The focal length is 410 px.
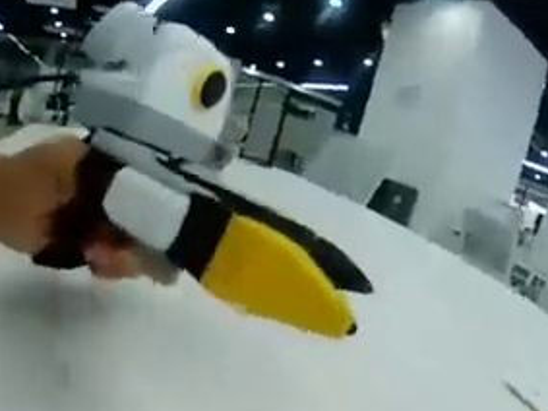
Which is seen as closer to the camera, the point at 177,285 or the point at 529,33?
the point at 177,285

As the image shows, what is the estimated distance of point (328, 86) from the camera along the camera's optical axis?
5.27 m

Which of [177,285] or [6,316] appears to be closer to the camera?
[6,316]

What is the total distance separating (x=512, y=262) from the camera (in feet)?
7.04

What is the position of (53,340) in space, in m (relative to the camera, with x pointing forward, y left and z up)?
(0.187, 0.119, -0.069)

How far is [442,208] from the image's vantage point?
9.264ft

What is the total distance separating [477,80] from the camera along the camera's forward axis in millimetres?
2706

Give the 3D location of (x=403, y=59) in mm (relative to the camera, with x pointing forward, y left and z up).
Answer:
(3293, -1131, 1315)

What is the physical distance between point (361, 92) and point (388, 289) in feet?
13.75

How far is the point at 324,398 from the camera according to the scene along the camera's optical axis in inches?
8.38

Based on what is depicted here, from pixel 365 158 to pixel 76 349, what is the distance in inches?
68.46

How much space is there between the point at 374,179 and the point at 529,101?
2376 mm

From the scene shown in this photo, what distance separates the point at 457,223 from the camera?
287.3cm

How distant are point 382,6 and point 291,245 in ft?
13.99

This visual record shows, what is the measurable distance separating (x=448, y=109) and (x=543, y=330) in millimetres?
2586

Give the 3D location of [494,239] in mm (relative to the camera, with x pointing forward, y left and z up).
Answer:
(2319, -1401, -146)

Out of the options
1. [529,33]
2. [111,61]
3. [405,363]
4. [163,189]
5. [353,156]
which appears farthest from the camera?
[529,33]

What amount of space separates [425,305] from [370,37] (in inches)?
179.86

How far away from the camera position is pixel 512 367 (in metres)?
0.35

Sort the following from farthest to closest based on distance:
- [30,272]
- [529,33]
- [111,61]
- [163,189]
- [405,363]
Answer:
[529,33] > [405,363] > [30,272] > [111,61] > [163,189]

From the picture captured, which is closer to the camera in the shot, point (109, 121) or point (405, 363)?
point (109, 121)

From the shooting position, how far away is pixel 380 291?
17.55 inches

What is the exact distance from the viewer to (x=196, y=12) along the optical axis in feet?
16.06
